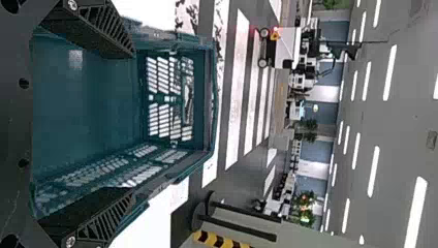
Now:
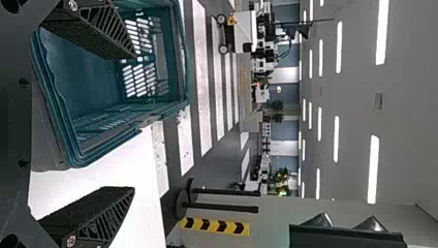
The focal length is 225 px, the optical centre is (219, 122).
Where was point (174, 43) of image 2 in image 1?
[204, 90]
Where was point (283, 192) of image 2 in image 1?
[306, 219]
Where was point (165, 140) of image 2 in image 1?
hidden
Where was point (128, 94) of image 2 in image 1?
[151, 132]
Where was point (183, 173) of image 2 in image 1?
[204, 184]
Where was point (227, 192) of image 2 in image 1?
[246, 212]
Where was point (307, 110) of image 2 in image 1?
[344, 133]
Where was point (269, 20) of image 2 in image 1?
[314, 36]
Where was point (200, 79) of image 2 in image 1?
[235, 92]
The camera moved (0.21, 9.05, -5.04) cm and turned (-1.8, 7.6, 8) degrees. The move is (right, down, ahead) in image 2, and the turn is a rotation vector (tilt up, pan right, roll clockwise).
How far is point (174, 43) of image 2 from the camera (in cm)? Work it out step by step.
In image 1: (204, 90)
Lens distortion: small
Without the rotation = (204, 90) rotated by (1.8, -7.6, -8) degrees = (169, 87)
Parallax in y = 87 - 43 = 44 px
Pixels from centre = 87 - 122 = -35 px
Depth = (focal length · move down - pixels from centre · move ahead) / parallax = (225 · 9.05 - (-35) · (-5.04)) / 44 = (2036.25 - 176.4) / 44 = 1859.85 / 44 = 42.3 cm
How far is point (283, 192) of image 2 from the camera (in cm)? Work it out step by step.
In image 1: (306, 219)
Lens distortion: small
Without the rotation = (306, 219) rotated by (1.8, -7.6, -8) degrees = (284, 196)
Parallax in y = 196 - 192 = 4 px, too small to triangulate
Depth by eye ≈ 931.6 cm
